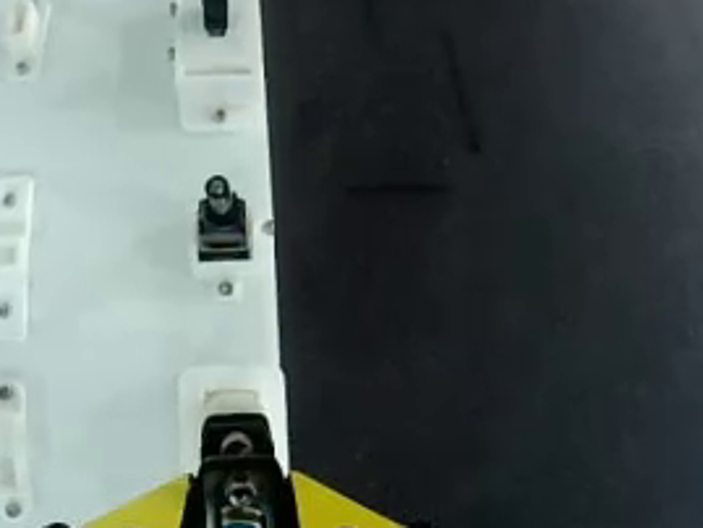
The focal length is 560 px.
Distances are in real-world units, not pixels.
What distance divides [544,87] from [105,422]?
8.97 inches

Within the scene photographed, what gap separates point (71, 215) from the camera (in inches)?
6.85

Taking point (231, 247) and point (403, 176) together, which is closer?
point (231, 247)

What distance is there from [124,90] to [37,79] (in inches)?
1.44

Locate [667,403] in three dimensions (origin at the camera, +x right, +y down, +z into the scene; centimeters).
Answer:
(15.0, 6.2, 22.3)

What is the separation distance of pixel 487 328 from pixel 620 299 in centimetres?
7.0

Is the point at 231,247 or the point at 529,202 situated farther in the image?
the point at 529,202

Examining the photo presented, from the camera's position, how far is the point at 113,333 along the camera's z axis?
0.560 feet

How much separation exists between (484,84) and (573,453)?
159 millimetres

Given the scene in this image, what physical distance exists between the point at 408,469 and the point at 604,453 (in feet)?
0.30

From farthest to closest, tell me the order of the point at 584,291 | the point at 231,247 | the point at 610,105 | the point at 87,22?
the point at 610,105 > the point at 584,291 > the point at 87,22 > the point at 231,247

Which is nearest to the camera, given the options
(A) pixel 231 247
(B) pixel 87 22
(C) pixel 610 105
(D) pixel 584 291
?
(A) pixel 231 247

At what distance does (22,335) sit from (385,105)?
161mm

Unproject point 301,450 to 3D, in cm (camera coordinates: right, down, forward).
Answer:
(-1.6, 6.5, 18.5)

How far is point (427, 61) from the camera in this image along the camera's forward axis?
0.735 ft

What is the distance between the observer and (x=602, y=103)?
24.2 cm

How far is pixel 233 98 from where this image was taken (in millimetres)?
184

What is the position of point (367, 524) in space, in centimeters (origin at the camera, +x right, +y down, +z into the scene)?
(0.4, 4.3, 8.5)

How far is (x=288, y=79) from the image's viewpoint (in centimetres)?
20.9

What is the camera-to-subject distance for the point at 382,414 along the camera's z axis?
0.19 metres

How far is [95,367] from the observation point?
16.7 cm

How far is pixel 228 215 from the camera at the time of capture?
0.529 ft
